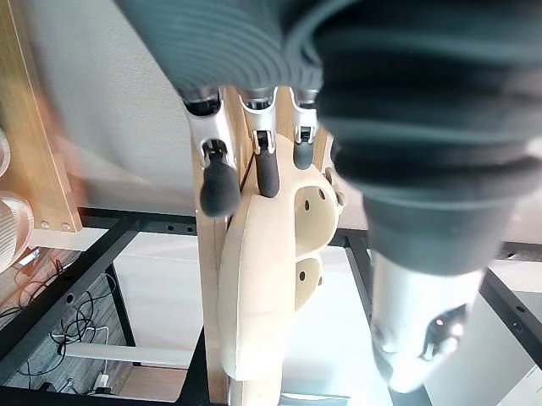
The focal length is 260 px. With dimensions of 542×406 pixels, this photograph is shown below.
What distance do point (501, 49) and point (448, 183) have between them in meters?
0.022

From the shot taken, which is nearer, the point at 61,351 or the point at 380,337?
the point at 380,337

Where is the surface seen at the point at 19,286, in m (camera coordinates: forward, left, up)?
(0.837, 0.865, -0.253)

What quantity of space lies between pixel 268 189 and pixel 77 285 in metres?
0.308

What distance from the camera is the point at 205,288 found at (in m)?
0.124

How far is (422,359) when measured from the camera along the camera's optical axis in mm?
69

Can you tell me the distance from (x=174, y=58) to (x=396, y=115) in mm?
53

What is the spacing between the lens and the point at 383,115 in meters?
0.046

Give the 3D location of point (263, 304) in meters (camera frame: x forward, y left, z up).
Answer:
(0.121, 0.007, -0.045)

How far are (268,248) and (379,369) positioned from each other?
6.4cm

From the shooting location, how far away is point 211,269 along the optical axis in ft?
0.401

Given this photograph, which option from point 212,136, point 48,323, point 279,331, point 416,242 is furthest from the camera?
point 48,323

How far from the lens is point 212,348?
0.455 feet

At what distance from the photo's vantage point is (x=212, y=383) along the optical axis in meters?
0.155

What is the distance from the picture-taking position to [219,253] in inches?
4.87

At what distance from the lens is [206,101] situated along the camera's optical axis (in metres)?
0.086

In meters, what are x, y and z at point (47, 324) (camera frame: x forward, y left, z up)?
(0.259, 0.238, -0.117)

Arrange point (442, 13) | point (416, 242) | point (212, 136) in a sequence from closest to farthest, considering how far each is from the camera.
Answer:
1. point (442, 13)
2. point (416, 242)
3. point (212, 136)

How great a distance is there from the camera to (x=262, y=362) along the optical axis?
5.18 inches

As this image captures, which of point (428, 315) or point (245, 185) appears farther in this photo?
point (245, 185)

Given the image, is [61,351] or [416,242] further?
[61,351]
